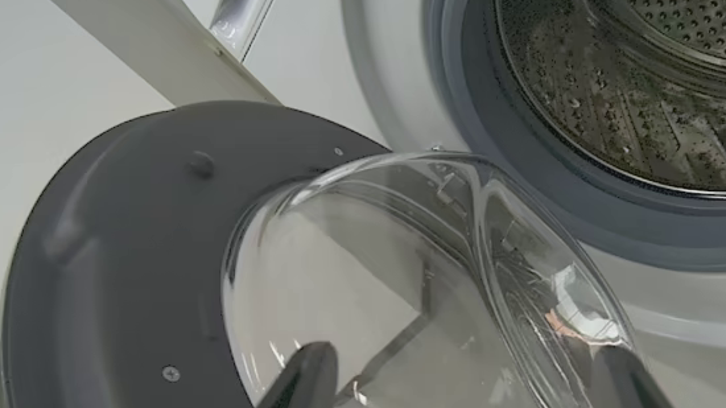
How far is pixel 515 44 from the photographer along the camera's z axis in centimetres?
56.0

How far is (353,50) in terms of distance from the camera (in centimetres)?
52.7

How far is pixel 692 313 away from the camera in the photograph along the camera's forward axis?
0.534m

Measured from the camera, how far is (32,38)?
1224 millimetres

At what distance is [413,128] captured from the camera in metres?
0.579

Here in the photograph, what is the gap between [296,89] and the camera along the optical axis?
0.594m

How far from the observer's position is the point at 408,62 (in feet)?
1.713
